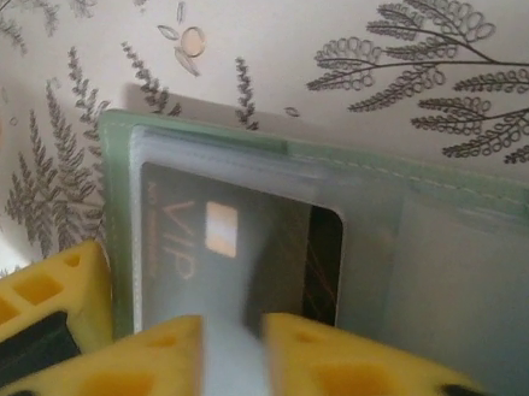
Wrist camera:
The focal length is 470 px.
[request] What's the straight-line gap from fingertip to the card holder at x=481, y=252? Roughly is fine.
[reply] 5 centimeters.
